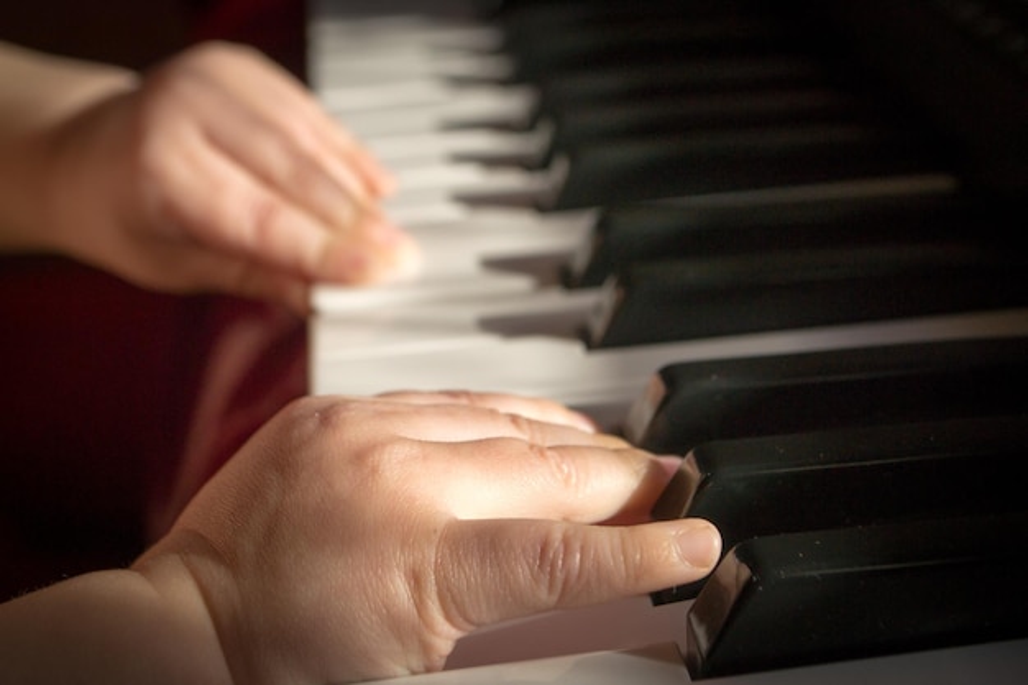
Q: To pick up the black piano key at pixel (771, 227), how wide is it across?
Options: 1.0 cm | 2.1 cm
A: 1.0 cm
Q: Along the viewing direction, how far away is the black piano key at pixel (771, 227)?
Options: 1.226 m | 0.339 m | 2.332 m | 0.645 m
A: 0.339 m
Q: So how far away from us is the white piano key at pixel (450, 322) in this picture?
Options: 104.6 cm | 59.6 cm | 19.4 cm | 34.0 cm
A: 34.0 cm
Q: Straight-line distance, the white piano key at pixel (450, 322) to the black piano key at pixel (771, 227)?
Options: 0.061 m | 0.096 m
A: 0.061 m
